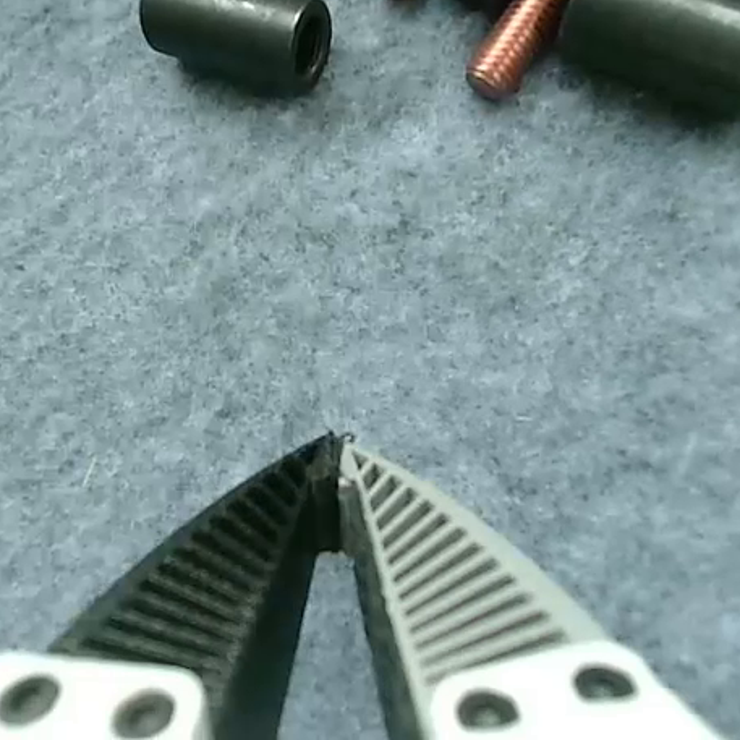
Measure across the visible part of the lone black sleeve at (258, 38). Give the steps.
Physical size ≈ 3.8 cm
Endpoints: (139, 7), (327, 56)
Size in pixels = √((327 − 139)² + (56 − 7)²) = 194 px
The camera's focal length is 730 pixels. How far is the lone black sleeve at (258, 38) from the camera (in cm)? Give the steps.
Distance from the camera = focal length × physical size ÷ size in pixels = 730 × 3.8 ÷ 194 = 14.3 cm
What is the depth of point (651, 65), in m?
0.127
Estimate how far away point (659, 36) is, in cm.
12.5
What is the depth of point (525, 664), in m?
0.076
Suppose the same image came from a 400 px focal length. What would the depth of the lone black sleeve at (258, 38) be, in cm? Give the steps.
Distance from the camera = focal length × physical size ÷ size in pixels = 400 × 3.8 ÷ 194 = 7.8 cm
